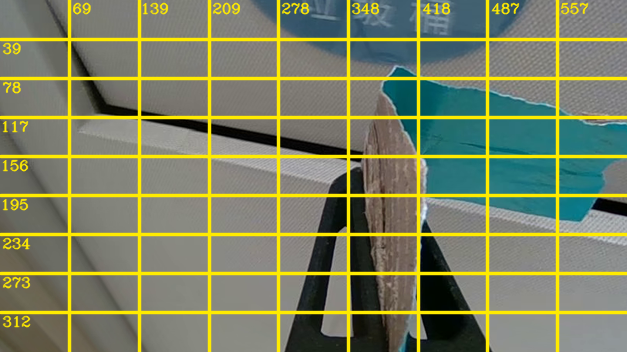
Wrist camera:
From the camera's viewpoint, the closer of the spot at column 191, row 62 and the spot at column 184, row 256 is the spot at column 191, row 62.
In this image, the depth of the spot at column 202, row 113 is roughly 23.3cm.
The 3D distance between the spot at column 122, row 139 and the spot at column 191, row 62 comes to 6.1cm.
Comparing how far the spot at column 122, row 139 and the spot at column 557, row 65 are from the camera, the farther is the spot at column 122, row 139.
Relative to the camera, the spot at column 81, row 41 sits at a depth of 21.9cm.
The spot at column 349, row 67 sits 19.4cm from the camera.
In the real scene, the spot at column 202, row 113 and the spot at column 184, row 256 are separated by 10.0cm, point to point.
